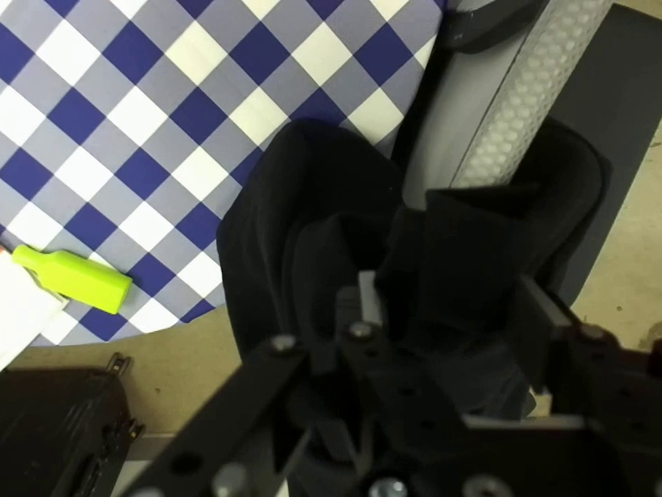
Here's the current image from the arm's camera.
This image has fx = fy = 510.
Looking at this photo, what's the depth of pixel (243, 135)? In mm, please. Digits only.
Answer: 508
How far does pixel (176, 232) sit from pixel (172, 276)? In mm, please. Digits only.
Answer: 54
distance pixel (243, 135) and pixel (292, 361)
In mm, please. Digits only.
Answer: 426
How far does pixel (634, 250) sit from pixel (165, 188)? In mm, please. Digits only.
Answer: 1373
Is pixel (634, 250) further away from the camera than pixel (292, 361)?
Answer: yes
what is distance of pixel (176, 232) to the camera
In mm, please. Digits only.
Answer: 549
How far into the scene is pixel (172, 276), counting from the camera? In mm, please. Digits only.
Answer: 569
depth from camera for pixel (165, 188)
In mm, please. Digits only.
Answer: 530
